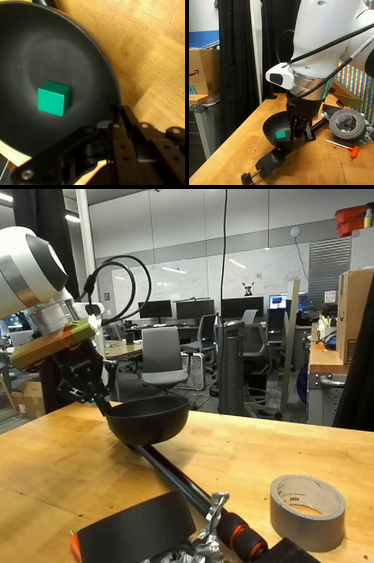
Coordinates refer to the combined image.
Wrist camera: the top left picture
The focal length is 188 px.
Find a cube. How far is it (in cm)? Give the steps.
Position in the image: (51, 100)
Edges: (49, 113), (57, 83)
Span in pixels = sqrt((57 - 49)^2 + (113 - 83)^2) = 31 px
True span ≈ 4.1 cm
Depth = focal length * true span / span in pixels = 188 * 4.1 / 31 = 24.9 cm
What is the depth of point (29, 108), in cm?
25.6
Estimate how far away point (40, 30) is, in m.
0.203
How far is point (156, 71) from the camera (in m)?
0.256
